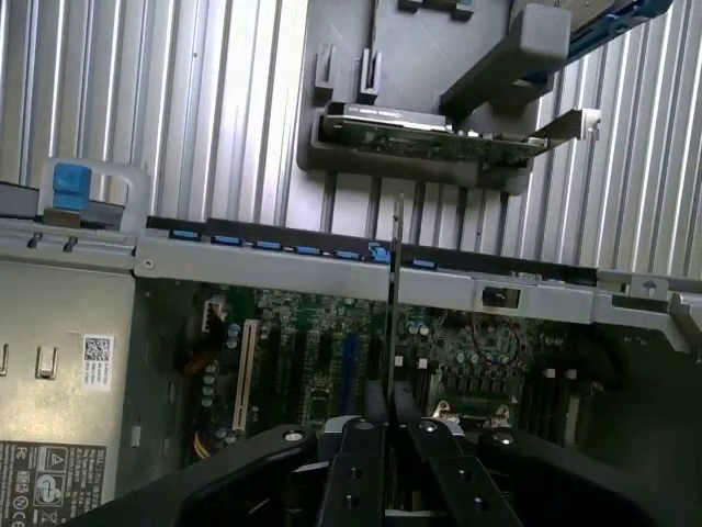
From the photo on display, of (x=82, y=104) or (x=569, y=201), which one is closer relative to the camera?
(x=82, y=104)

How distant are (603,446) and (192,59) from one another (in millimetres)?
464

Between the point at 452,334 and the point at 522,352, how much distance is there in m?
0.07

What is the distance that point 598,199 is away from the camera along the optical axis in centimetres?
40.9

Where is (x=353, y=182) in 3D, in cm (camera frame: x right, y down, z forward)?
(0.3, -7.4, 37.4)

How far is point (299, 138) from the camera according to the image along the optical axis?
0.36 m

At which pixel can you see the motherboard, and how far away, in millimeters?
[328,362], 364 millimeters

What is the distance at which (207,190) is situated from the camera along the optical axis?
35.5 cm

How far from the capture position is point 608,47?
40.3 cm

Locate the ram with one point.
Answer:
(395, 296)

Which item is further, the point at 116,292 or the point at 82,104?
the point at 82,104

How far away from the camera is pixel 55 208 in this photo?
0.19 meters

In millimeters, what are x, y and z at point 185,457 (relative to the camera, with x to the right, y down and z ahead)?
(-132, 152, 345)

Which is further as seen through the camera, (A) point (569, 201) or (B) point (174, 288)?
(A) point (569, 201)

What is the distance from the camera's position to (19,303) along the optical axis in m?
0.18

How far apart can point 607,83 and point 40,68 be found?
0.49m

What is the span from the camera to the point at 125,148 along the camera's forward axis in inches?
13.52

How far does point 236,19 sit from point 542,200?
1.020ft

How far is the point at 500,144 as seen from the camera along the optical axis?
30.2 centimetres
